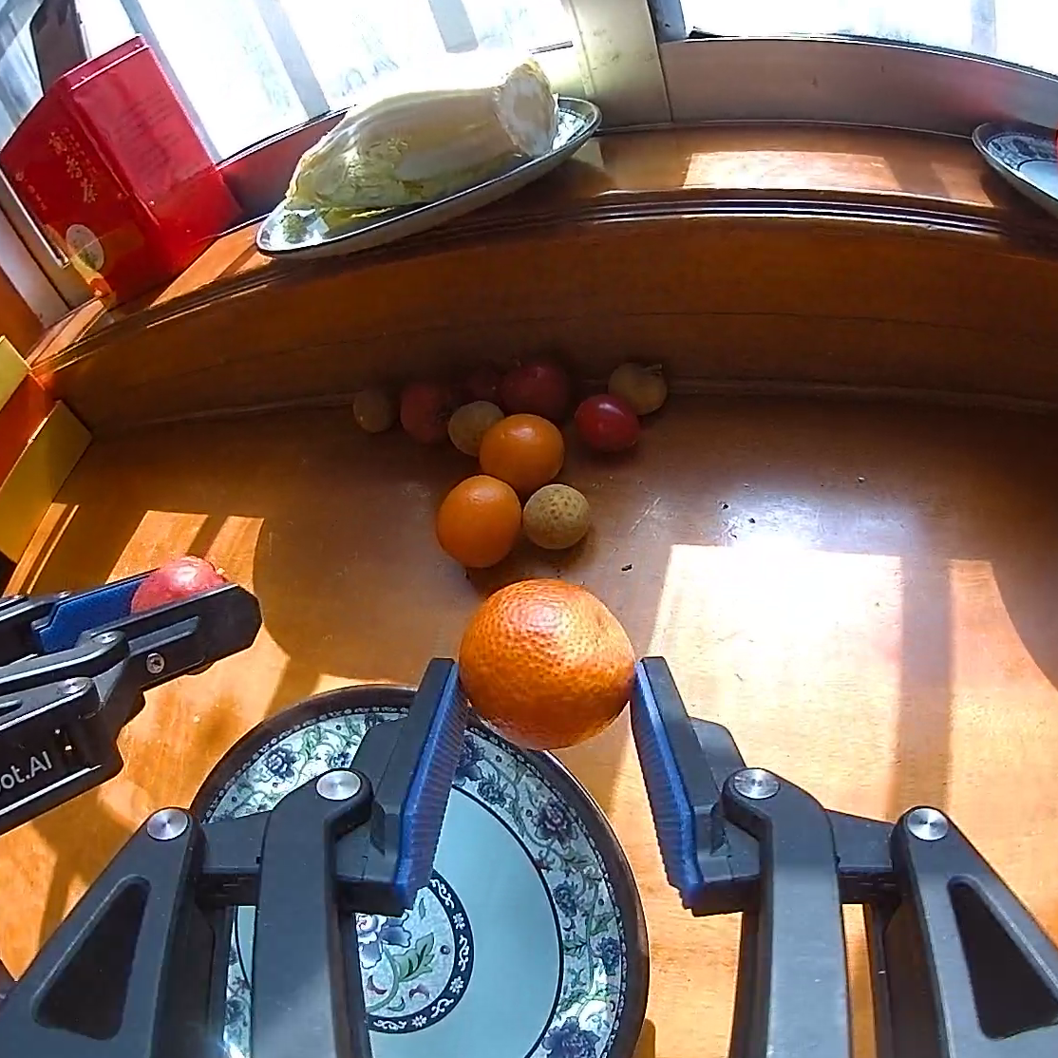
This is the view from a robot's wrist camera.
> Give the 3D distance separating the red box at (109, 162) and the orange at (547, 659).
A: 80 cm
B: 42 cm
C: 22 cm
B
> Can I get the width of the orange at (547, 659)?
A: 3 cm
B: 2 cm
C: 5 cm
A
> How far into the scene is the orange at (547, 659), counting from the camera?
A: 11 cm
B: 7 cm
A
> How do the red box at (109, 162) and the patterned plate at (504, 993) compare, which is closer to the camera?
A: the red box
B: the patterned plate
B
